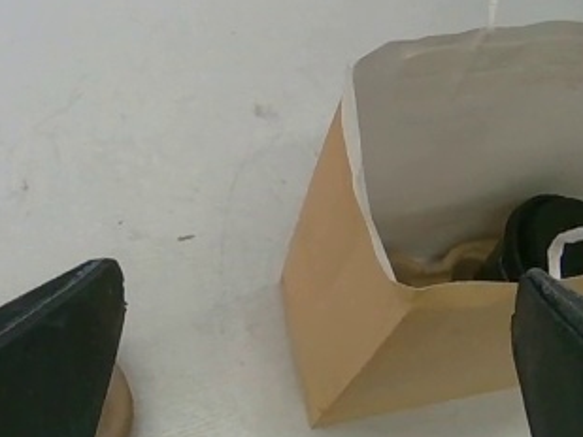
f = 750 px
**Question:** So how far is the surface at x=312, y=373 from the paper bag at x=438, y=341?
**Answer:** 15 centimetres.

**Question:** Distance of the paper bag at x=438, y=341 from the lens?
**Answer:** 34 centimetres.

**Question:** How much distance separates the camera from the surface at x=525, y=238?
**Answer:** 45 centimetres.

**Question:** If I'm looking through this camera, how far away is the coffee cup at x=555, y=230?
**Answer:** 46 centimetres.

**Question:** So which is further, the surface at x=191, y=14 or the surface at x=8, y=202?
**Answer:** The surface at x=191, y=14.

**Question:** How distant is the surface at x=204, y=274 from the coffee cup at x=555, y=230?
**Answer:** 25 centimetres.

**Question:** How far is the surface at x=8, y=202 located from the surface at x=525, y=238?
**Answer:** 37 centimetres.

